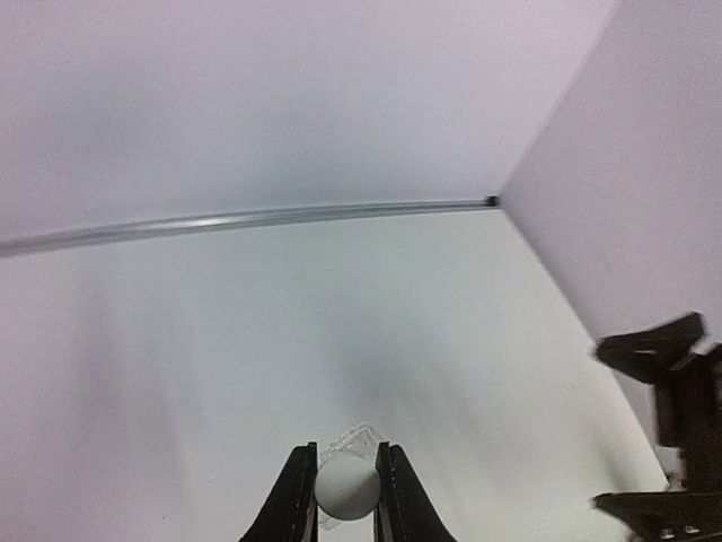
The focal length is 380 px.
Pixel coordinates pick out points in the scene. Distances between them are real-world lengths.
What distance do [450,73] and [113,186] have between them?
0.537 m

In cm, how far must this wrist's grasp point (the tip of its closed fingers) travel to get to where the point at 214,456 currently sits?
33.7

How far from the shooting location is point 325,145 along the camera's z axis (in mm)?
572

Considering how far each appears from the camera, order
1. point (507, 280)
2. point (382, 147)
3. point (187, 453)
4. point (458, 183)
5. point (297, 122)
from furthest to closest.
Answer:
1. point (458, 183)
2. point (507, 280)
3. point (382, 147)
4. point (297, 122)
5. point (187, 453)

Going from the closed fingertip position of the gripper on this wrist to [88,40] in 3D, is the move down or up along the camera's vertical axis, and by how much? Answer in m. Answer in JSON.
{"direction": "up", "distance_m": 0.301}

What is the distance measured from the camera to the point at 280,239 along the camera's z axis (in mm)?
578

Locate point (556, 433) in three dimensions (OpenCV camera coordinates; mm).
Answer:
(315, 260, 494)

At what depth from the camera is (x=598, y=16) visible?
1.715 ft

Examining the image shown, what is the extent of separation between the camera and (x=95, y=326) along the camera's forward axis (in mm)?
401

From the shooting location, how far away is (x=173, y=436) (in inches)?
14.00

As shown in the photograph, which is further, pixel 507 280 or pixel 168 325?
pixel 507 280

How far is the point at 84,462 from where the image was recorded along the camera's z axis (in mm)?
301

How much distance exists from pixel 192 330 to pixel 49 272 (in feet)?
0.769

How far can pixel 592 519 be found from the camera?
16.07 inches

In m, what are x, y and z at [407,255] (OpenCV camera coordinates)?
(0.094, -0.014, 0.638)

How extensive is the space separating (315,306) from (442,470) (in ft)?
0.898

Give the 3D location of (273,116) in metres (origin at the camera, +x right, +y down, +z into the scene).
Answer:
(-0.108, -0.203, 0.498)

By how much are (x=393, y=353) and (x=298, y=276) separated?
6.79 inches

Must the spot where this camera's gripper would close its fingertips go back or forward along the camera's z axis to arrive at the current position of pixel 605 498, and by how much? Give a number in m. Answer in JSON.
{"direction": "forward", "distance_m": 0.042}

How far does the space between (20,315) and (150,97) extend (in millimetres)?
329

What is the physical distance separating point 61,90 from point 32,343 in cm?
30.8

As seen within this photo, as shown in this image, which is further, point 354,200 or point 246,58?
point 354,200

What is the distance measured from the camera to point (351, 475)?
7.9 centimetres

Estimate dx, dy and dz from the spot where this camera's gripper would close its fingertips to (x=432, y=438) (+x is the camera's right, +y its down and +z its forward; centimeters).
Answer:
(10.2, 16.8, 34.9)

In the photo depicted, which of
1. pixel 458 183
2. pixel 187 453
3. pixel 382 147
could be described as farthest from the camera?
pixel 458 183

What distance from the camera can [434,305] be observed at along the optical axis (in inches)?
23.11

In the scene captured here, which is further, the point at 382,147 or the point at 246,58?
the point at 382,147
